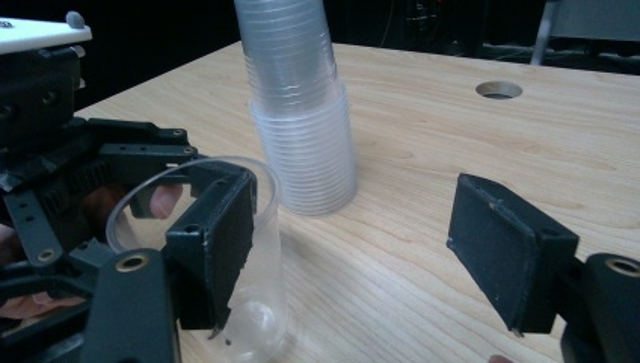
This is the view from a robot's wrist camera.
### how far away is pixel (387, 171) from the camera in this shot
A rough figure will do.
about 12 inches

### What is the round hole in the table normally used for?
It is normally used for passing cables through the table.

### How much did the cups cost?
Can't tell from the photo.

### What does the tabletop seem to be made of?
It seems to be made of light wood or a wood-look laminate.

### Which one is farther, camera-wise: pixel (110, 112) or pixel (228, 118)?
pixel (110, 112)

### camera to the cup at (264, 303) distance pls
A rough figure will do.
about 6 inches

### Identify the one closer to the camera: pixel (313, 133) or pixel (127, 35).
pixel (313, 133)

